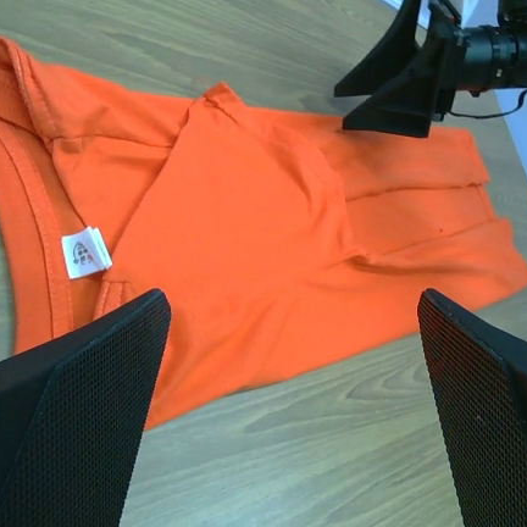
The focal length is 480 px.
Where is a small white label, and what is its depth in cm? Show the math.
Position in the image: (86, 255)
Edge pixels: (64, 259), (105, 245)
Apparent size = sqrt((105 - 64)^2 + (259 - 245)^2) = 43 px
True size ≈ 2.4 cm
Distance from the camera = focal length * true size / apparent size = 480 * 2.4 / 43 = 26.8 cm
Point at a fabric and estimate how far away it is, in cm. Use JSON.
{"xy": [292, 234], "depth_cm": 39.0}
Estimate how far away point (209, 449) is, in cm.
28.6
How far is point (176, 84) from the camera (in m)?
0.372
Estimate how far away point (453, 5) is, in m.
0.401
